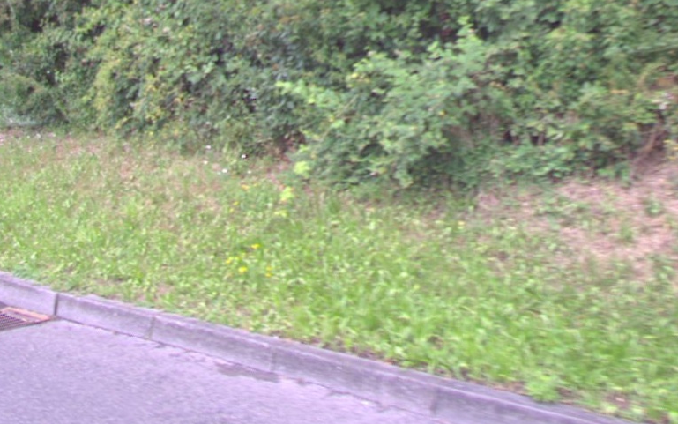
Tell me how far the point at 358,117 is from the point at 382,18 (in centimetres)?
80

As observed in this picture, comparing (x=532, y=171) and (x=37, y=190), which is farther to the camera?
(x=37, y=190)

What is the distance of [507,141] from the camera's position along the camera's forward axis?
6310mm

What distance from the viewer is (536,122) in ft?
21.1

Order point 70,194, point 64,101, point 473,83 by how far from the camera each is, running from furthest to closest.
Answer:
point 64,101, point 70,194, point 473,83

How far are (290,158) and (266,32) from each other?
74.4 inches

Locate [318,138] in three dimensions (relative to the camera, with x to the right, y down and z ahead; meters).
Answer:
(-0.17, -0.59, 7.27)

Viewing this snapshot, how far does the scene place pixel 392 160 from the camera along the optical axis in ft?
21.4

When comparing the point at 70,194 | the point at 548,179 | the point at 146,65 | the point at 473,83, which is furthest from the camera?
the point at 146,65

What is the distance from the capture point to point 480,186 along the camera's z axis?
20.1ft

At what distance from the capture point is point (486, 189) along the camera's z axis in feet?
20.0

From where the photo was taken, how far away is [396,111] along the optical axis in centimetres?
643

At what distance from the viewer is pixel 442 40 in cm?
714

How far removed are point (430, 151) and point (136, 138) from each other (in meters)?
3.42

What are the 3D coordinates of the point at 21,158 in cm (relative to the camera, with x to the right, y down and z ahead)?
(-337, -55, 911)

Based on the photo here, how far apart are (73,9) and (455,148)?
18.7 feet

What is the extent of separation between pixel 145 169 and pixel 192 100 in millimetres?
1093

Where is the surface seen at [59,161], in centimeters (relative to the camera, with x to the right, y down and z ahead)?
(-279, -48, 860)

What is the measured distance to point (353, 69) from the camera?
22.8 feet

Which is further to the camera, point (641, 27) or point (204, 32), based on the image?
point (204, 32)

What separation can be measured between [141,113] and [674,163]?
5.77 m

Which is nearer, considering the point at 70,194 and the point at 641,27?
the point at 641,27

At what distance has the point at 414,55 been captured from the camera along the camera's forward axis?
20.0 feet
